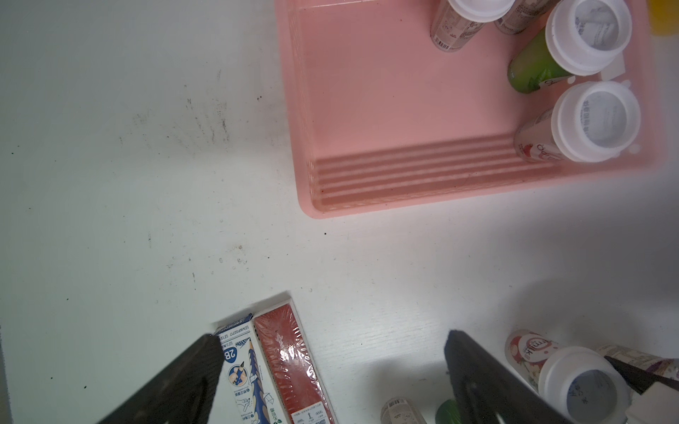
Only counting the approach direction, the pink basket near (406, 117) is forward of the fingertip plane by two hundred forty-eight millimetres.
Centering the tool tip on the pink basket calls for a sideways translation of eighty-eight millimetres right.
